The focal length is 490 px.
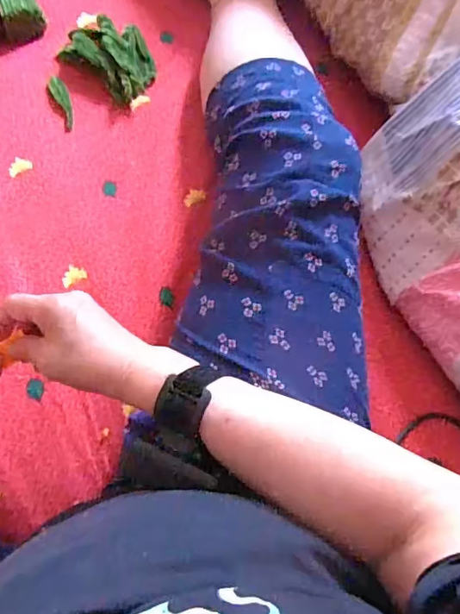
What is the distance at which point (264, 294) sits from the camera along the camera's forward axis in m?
0.408

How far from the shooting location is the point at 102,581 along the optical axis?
0.852 ft

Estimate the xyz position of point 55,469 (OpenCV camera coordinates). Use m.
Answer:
(-0.167, 0.156, 0.470)

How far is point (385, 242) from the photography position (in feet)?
1.689

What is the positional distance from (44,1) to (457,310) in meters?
0.625

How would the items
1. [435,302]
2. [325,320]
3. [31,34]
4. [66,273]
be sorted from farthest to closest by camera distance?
[31,34], [66,273], [435,302], [325,320]

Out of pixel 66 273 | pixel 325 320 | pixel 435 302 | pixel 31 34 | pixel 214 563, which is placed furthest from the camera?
pixel 31 34

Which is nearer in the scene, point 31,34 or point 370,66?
point 370,66

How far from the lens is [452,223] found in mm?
463

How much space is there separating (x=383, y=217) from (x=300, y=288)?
0.168 meters

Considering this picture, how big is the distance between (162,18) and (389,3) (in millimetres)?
286

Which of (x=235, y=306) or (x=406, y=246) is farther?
(x=406, y=246)

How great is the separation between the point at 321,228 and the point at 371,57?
0.254m

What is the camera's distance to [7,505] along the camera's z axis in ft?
1.495

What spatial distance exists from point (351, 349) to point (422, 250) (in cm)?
14.2

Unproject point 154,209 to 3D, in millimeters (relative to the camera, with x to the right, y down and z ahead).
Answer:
(-84, -108, 546)

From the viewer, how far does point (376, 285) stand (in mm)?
521

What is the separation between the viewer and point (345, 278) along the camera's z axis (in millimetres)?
421

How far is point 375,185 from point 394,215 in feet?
0.149

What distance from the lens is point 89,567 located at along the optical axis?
0.896 ft

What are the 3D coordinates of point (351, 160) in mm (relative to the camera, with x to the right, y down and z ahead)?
(108, -130, 436)

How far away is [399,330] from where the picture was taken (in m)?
0.515

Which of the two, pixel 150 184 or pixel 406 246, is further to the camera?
pixel 150 184
